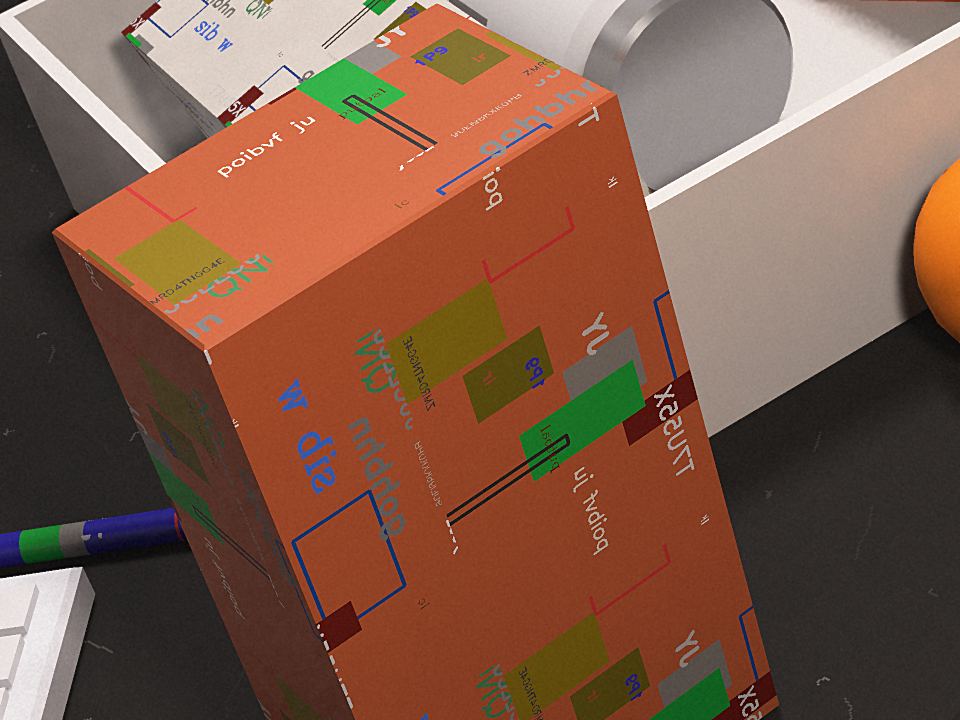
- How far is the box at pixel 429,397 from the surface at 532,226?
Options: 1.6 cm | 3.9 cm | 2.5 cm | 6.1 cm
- 3.9 cm
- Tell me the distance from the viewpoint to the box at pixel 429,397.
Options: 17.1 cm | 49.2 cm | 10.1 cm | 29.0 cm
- 49.2 cm
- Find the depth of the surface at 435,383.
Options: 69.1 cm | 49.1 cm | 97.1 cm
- 49.1 cm
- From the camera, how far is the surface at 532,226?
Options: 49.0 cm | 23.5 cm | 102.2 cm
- 49.0 cm
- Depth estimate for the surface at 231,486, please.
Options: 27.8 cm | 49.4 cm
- 49.4 cm
